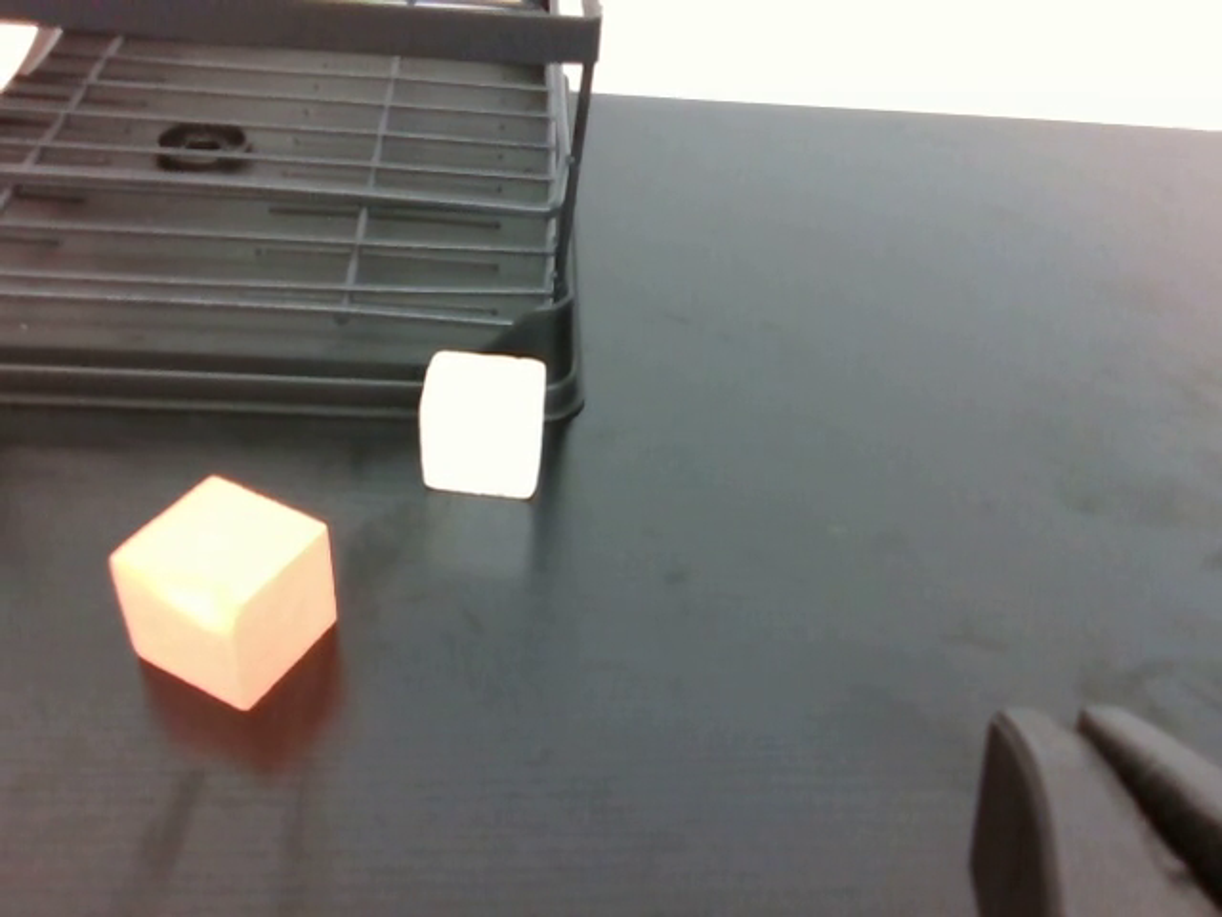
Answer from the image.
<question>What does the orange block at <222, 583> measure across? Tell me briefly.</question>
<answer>Maybe 53 millimetres.</answer>
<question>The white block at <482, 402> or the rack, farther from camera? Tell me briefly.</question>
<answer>The rack is the farther one.</answer>
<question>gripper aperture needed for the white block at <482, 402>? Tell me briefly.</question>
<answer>Around 36 millimetres, I'd say.</answer>
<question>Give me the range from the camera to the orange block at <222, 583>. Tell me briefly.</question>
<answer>Roughly 274 millimetres.</answer>
